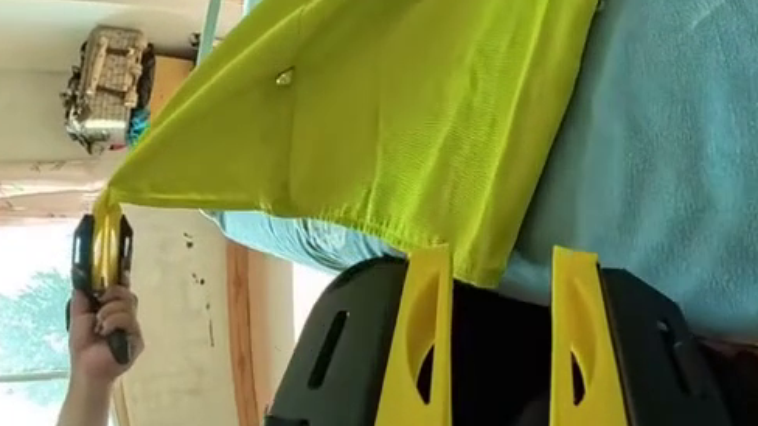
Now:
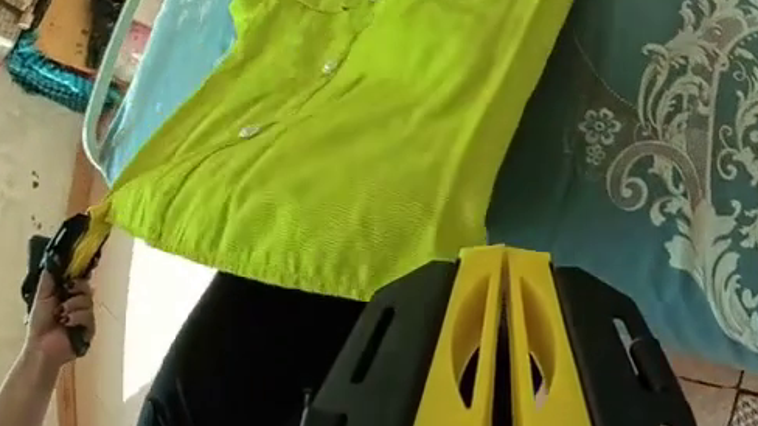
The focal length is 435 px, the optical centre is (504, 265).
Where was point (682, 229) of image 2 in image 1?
out of view
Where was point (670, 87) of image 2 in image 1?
out of view
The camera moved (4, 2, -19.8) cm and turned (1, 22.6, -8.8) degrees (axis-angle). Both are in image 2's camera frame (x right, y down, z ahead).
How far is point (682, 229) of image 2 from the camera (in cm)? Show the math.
Match in image 1: out of view, so can't triangulate
Depth by eye ≈ 30.8 cm
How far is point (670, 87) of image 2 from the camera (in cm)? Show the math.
Match in image 1: out of view, so can't triangulate
Depth by eye ≈ 32.4 cm
